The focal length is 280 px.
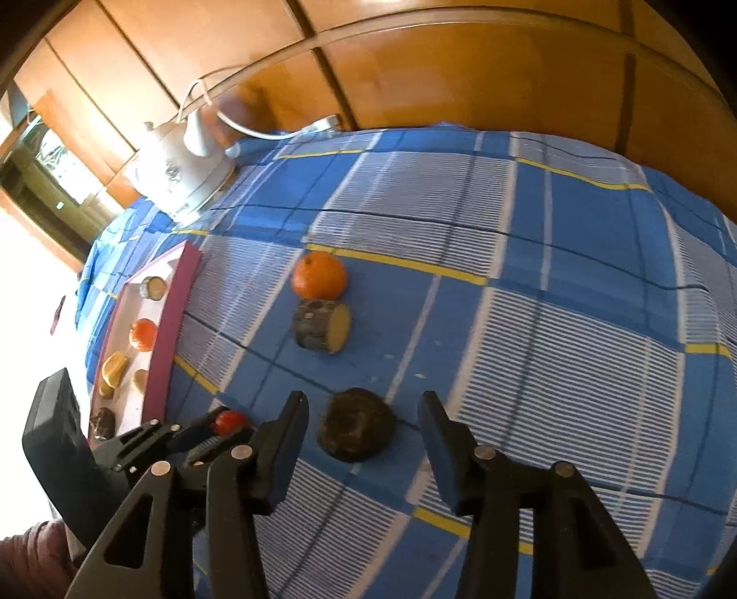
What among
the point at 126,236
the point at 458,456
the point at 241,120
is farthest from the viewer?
the point at 126,236

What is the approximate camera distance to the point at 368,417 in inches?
5.95

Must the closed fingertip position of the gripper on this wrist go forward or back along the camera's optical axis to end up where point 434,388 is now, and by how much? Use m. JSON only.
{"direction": "forward", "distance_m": 0.039}

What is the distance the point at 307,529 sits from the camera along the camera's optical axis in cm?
14.6

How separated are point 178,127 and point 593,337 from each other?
1.856 ft

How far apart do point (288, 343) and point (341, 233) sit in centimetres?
11.2

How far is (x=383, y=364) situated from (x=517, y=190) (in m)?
0.20

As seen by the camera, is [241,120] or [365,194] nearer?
[365,194]

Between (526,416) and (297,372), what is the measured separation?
6.27 inches

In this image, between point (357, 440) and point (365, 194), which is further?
point (365, 194)

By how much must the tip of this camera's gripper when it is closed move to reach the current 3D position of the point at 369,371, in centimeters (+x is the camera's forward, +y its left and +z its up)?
(5.8, -0.4, 0.3)

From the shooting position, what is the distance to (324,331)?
18.0cm

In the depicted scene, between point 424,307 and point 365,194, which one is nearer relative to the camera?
point 424,307

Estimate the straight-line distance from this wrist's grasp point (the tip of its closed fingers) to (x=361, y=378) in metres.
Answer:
0.06

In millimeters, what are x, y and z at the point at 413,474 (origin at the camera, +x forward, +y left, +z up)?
(148, -30, -90)

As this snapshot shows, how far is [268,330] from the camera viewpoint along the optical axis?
0.755 ft

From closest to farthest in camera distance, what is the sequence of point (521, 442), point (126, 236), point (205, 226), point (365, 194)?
point (521, 442), point (365, 194), point (205, 226), point (126, 236)

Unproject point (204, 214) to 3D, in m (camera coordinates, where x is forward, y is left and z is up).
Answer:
(0.383, 0.255, 0.174)

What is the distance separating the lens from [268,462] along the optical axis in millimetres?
74

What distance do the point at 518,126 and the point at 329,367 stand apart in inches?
14.18

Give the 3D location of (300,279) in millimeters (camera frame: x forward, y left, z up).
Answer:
(204, 46, 31)

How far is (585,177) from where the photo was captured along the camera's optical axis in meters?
0.19

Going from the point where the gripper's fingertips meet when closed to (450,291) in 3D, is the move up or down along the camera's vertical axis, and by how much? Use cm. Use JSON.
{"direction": "up", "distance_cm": 5.7}

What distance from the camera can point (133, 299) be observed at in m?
0.35

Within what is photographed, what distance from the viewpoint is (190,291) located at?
294 millimetres

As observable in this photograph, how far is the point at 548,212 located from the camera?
19.0cm

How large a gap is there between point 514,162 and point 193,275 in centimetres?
38.5
